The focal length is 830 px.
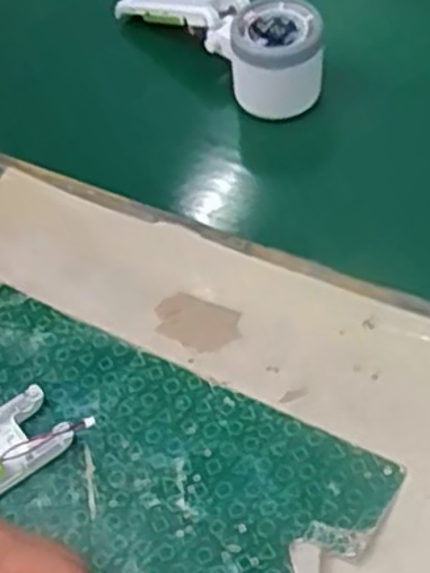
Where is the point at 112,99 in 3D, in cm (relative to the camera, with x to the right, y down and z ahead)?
(-18.2, -32.3, 155.0)

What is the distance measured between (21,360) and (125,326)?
61 millimetres

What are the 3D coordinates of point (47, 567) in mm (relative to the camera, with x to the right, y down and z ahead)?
(-69, 115, 329)

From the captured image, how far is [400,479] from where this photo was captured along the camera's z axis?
40.1 cm

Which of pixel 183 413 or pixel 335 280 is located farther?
pixel 335 280

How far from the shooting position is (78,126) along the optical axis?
163.6cm

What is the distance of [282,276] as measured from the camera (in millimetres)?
487

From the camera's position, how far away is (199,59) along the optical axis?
671 millimetres

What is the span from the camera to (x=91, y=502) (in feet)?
1.334

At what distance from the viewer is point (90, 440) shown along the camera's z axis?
428 mm

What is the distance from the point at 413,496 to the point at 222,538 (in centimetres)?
9.5

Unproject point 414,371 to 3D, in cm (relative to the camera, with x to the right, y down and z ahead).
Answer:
(10.5, 4.5, 43.7)

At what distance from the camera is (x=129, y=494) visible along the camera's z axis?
407mm

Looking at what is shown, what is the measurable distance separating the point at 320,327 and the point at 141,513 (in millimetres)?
142

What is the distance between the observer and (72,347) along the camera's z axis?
0.469 m

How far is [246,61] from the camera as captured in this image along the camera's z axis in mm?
581

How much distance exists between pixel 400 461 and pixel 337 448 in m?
0.032

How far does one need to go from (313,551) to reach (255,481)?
49 millimetres

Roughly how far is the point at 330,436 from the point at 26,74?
4.297ft
